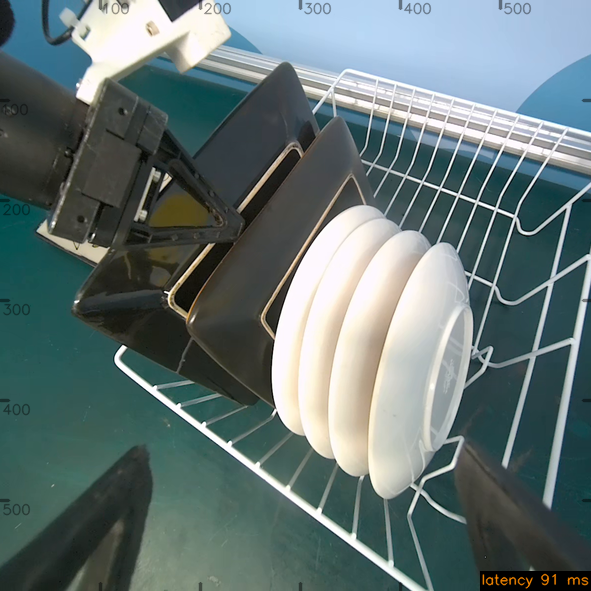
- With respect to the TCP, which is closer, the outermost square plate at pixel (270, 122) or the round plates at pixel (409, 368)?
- the round plates
